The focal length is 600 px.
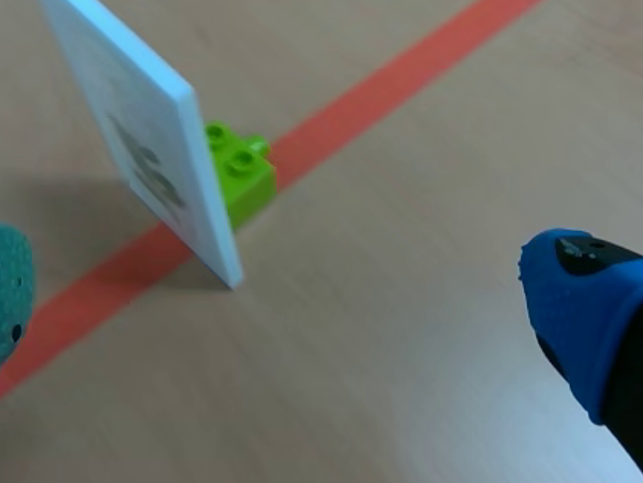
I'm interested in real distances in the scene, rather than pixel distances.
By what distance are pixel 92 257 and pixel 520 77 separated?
7.67 inches

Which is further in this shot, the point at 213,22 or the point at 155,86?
the point at 213,22

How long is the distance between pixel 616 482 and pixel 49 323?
0.653ft

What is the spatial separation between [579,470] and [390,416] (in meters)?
0.062

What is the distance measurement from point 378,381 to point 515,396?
4.6 cm

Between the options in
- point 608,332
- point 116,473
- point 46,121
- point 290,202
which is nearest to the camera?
point 608,332

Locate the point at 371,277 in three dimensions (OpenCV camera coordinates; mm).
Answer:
(19, 13, 221)

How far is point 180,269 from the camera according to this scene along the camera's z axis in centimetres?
22.4

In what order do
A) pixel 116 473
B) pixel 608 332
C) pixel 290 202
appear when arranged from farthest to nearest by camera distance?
pixel 290 202 → pixel 116 473 → pixel 608 332

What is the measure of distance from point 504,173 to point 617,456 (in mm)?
111

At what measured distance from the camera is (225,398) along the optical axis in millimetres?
202

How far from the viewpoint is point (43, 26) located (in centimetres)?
28.4

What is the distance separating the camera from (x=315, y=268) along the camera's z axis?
223 mm

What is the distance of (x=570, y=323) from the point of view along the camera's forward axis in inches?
3.74

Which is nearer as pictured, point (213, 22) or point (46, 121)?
point (46, 121)

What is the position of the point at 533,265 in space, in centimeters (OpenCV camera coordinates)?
(3.8, 0.4, 10.6)

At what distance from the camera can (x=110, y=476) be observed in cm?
19.2

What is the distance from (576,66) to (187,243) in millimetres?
187

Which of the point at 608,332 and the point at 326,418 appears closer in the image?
the point at 608,332

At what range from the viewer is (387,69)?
0.266 meters

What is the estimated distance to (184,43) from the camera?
277 mm

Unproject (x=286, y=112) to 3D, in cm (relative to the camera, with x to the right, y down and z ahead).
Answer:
(-1.5, -5.5, 25.7)

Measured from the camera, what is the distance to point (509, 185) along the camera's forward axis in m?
0.237
